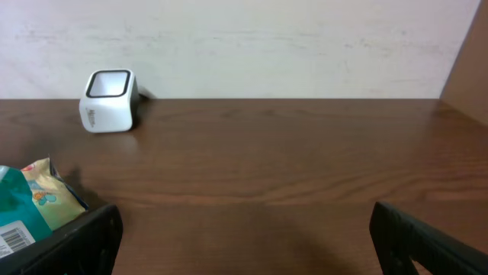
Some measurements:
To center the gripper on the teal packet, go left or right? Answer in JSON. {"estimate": "left"}
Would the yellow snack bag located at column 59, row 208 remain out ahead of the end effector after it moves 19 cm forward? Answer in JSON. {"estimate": false}
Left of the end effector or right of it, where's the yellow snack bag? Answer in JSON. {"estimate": "left"}
